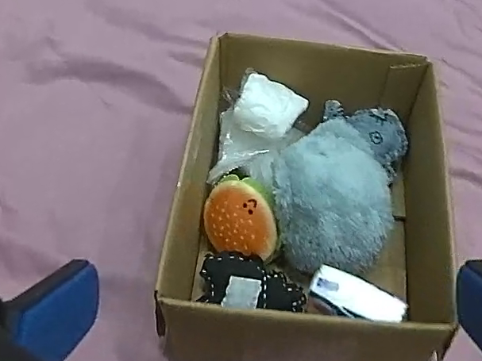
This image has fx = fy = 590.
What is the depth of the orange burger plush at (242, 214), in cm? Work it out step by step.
Physical span ≈ 4.6 cm
Edges: (235, 252), (250, 178)
Apparent span = √((250 - 235)² + (252 - 178)²) = 76 px
Depth = focal length × physical span / apparent span = 590 × 4.6 / 76 = 35.7 cm
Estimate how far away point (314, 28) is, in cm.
53.0
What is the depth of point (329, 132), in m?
0.374
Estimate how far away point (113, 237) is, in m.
0.382
